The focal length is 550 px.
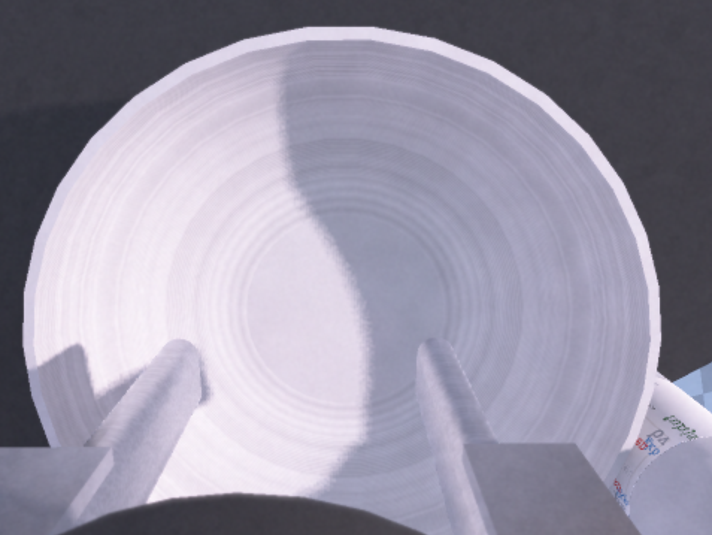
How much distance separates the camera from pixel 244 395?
0.694ft

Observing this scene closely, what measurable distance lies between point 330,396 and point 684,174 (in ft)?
0.51

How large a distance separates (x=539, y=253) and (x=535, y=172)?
0.03 metres

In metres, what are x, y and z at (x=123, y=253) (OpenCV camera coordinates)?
(-0.075, -0.005, 0.177)

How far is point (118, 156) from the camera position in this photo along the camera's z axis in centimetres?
15.4

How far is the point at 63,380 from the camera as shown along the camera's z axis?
0.17 metres

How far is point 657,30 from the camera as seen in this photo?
0.19 m

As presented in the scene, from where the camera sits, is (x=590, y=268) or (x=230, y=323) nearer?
(x=590, y=268)

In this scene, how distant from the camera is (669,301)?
21.0 cm

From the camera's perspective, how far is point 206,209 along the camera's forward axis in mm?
188

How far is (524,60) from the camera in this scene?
7.44 inches

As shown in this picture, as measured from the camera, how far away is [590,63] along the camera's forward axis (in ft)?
0.62

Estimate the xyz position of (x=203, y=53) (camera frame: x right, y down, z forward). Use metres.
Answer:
(-0.052, -0.073, 0.187)

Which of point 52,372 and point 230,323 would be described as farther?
point 230,323

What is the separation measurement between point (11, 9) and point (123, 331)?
0.11m

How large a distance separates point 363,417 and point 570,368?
80mm

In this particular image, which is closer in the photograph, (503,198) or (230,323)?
(503,198)

